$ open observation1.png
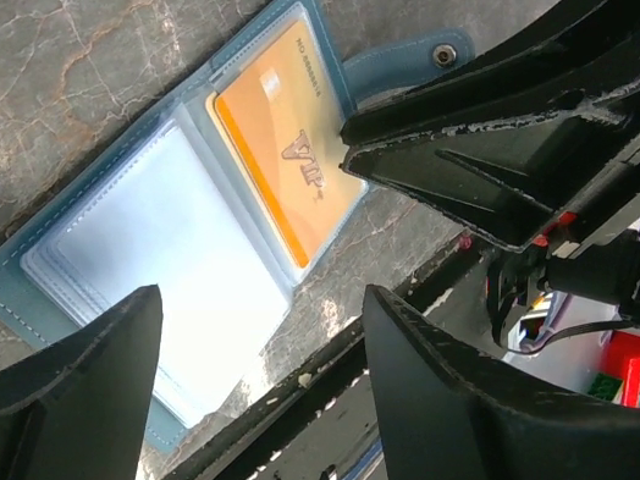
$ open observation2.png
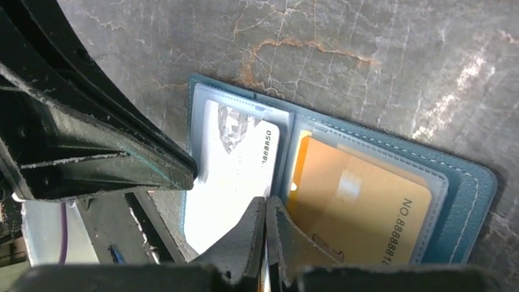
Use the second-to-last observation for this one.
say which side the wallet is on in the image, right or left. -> left
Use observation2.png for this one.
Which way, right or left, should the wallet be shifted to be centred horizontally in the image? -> left
